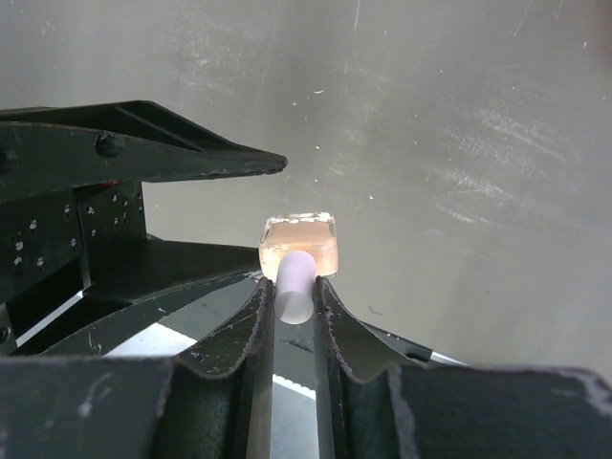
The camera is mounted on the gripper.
Tell me how far into the scene the surface at (238, 41) sits, measured from the camera.
A: 123.2 cm
B: 64.0 cm
C: 33.3 cm
D: 236.8 cm
C
Find which of the small tan bottle near (299, 243) and the surface at (366, 124) lies farther from the camera.
A: the surface at (366, 124)
B: the small tan bottle near (299, 243)
A
Say the depth of the surface at (539, 364).
A: 10.8 cm
B: 37.7 cm
C: 5.8 cm
D: 20.2 cm
B
From the camera, how far is the surface at (56, 66)?
A: 65.1 cm
B: 22.7 cm
C: 38.5 cm
C
Depth reading at the surface at (363, 170)?
A: 34.9 cm
B: 24.0 cm
C: 16.5 cm
D: 11.3 cm
A
